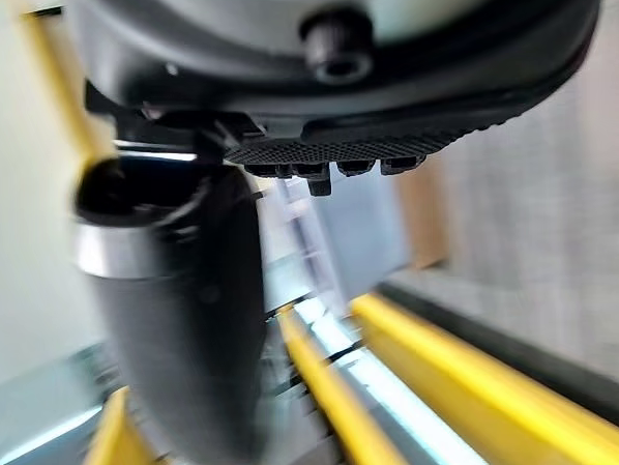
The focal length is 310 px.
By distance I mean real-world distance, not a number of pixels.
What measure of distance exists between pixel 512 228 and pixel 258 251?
37.27 inches

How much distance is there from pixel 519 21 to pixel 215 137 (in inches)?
2.34

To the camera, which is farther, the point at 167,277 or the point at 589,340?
the point at 589,340

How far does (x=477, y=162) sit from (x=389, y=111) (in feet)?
3.120

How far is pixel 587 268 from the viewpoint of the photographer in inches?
29.29

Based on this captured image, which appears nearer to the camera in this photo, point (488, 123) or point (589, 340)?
point (488, 123)

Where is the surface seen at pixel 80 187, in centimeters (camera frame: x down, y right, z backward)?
(-1.2, -6.2, -8.7)

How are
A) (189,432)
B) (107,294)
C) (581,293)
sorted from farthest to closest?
(581,293), (189,432), (107,294)

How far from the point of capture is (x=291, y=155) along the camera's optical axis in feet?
0.288

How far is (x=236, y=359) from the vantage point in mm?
128

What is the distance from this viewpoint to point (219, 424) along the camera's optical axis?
0.140 metres

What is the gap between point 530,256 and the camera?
0.835 meters

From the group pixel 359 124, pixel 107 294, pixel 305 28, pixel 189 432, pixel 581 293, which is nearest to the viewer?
pixel 305 28

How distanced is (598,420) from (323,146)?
0.973 metres

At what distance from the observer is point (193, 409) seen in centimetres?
13.1

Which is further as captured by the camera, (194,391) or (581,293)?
(581,293)

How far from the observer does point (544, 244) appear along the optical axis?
2.620ft

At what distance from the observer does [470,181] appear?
2.985ft

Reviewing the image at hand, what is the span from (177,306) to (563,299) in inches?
39.39

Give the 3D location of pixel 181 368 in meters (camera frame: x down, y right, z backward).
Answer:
(0.051, -0.048, -0.118)

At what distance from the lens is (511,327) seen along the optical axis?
0.933 m

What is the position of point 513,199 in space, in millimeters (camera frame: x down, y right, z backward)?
(-88, 548, -828)

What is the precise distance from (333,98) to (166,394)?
12.7 cm
